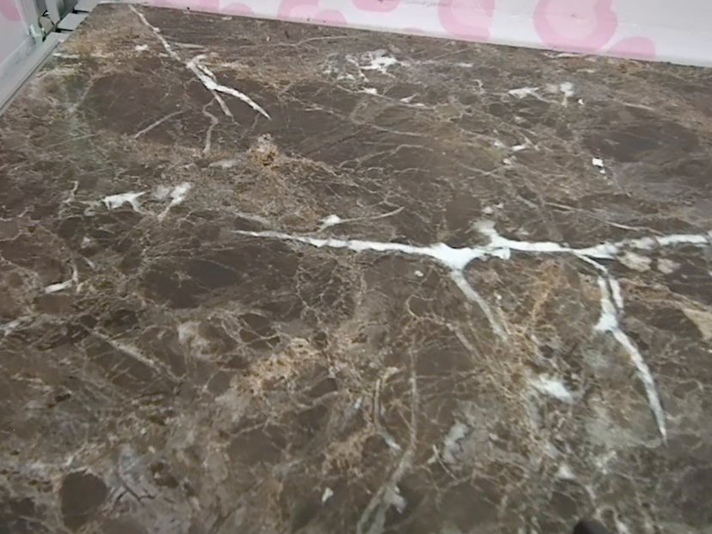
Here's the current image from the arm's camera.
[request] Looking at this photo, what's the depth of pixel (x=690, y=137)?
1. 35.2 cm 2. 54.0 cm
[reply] 1. 35.2 cm
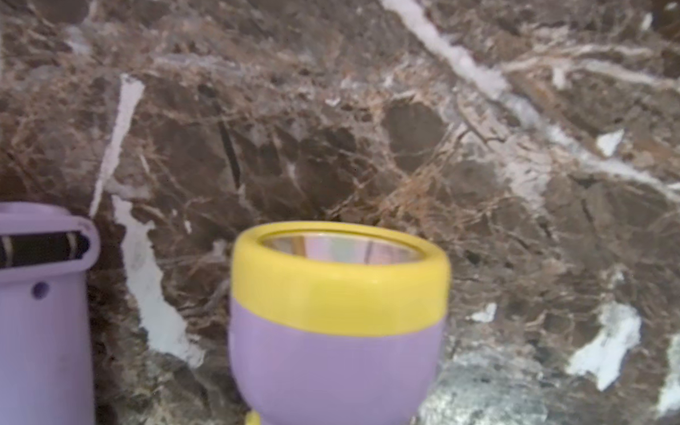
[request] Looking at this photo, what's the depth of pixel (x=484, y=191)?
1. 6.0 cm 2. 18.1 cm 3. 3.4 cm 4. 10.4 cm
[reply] 4. 10.4 cm
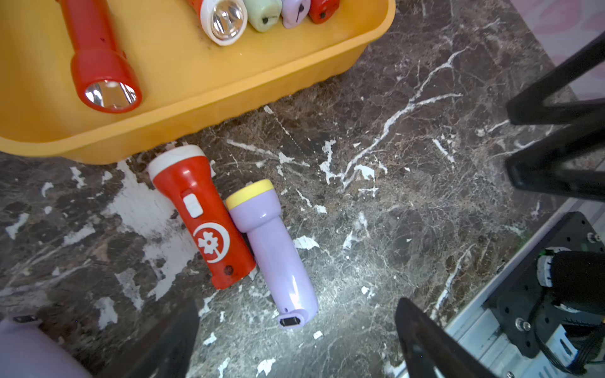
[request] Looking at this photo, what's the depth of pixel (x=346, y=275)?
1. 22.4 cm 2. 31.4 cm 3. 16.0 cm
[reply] 1. 22.4 cm
